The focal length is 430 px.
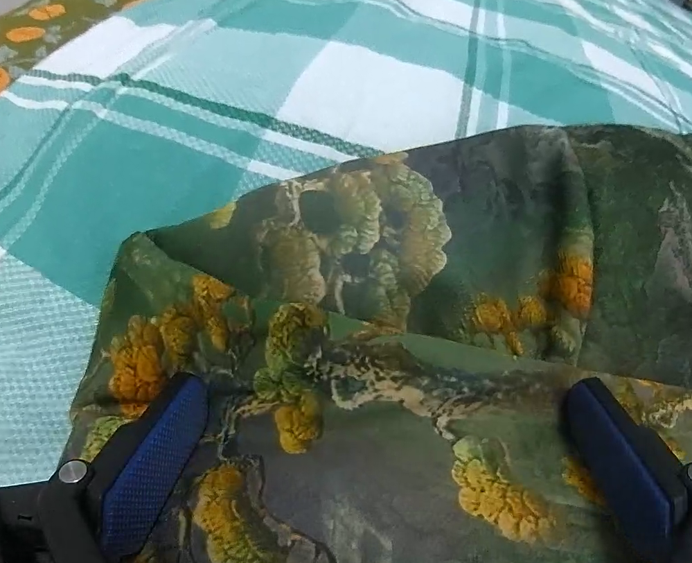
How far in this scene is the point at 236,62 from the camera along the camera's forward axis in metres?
0.188

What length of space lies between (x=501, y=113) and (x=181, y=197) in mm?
156

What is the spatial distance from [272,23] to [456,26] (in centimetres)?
12.9

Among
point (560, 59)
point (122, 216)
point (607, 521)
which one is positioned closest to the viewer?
point (607, 521)

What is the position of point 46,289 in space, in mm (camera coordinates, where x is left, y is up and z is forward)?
(93, -4, 110)

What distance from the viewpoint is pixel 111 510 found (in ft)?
0.199

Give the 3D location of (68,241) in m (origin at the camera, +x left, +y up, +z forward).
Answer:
(0.092, 0.012, 0.120)

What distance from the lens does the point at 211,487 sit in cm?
8.4

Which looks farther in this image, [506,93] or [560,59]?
[560,59]

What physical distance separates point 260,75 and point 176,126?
0.051 m

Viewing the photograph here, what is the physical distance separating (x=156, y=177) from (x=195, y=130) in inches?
1.13

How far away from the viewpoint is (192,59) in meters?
0.187

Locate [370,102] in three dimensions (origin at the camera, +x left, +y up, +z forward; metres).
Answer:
(-0.010, 0.079, 0.180)

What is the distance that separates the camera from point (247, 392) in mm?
101

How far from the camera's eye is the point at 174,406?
86 mm

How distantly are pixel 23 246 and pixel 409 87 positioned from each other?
18.1 centimetres

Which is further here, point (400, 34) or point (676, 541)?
point (400, 34)

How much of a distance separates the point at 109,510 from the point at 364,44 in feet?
0.775

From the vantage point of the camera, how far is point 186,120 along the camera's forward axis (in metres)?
0.158

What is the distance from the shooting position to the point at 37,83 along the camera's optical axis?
167 mm

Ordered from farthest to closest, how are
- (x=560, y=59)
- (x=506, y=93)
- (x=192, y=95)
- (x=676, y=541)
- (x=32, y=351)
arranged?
(x=560, y=59)
(x=506, y=93)
(x=192, y=95)
(x=32, y=351)
(x=676, y=541)

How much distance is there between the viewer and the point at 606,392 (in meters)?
0.087

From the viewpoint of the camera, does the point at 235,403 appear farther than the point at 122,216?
No
